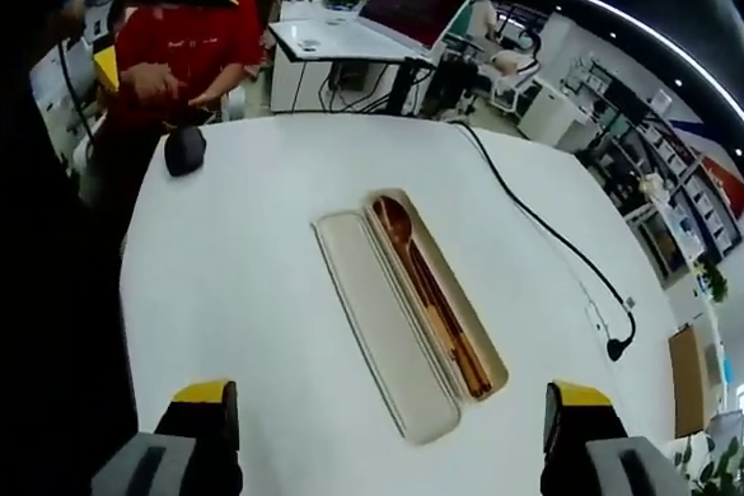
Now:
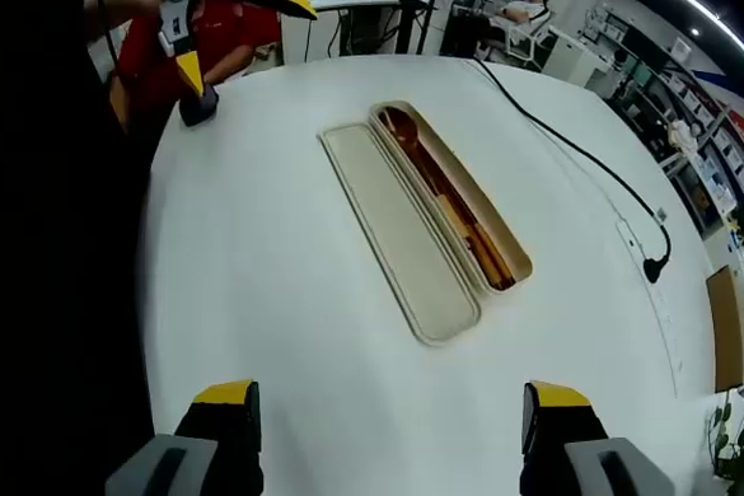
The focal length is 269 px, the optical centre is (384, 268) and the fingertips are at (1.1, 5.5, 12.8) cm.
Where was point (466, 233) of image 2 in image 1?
[451, 345]
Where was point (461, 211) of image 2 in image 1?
[448, 322]
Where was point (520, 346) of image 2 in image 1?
[492, 443]
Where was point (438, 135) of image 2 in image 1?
[431, 236]
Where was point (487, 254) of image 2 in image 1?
[469, 363]
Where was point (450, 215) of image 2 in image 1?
[438, 328]
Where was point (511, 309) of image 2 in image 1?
[488, 413]
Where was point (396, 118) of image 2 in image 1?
[391, 212]
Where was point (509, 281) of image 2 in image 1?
[486, 387]
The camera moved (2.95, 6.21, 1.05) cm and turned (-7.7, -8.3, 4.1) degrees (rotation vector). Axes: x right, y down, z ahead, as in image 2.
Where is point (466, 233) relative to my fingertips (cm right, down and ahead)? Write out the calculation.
Same point in image 1: (451, 345)
Lens distortion: too large to triangulate
Depth ≈ 21.5 cm
Right of the camera ≈ 6.8 cm
Down from the camera ≈ -2.9 cm
Offset = (right, down, depth) - fingertips = (6.8, -2.9, 21.5) - (1.1, 5.5, 12.8) = (5.7, -8.4, 8.7) cm
Would the fingertips close on that exact spot? no
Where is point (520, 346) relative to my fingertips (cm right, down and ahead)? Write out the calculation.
Same point in image 1: (492, 443)
Lens distortion: too large to triangulate
Depth ≈ 18.9 cm
Right of the camera ≈ 10.9 cm
Down from the camera ≈ 6.3 cm
Offset = (right, down, depth) - fingertips = (10.9, 6.3, 18.9) - (1.1, 5.5, 12.8) = (9.8, 0.8, 6.1) cm
Would the fingertips close on that exact spot? no
